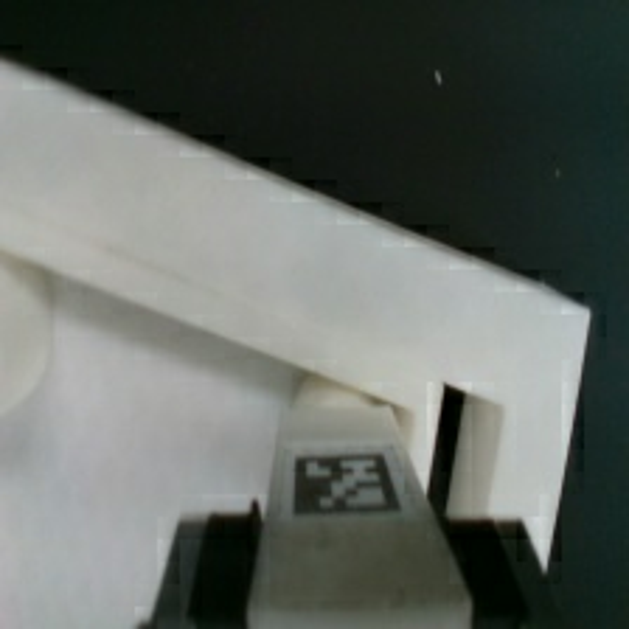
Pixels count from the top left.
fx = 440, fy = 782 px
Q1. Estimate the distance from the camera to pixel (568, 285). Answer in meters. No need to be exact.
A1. 0.15

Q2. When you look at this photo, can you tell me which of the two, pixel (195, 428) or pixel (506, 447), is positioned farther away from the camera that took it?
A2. pixel (195, 428)

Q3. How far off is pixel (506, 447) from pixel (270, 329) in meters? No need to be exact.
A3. 0.07

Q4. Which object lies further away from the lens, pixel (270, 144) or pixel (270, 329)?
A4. pixel (270, 144)

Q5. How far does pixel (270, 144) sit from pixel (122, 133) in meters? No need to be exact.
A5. 0.05

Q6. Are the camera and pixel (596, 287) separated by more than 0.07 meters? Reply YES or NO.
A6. YES

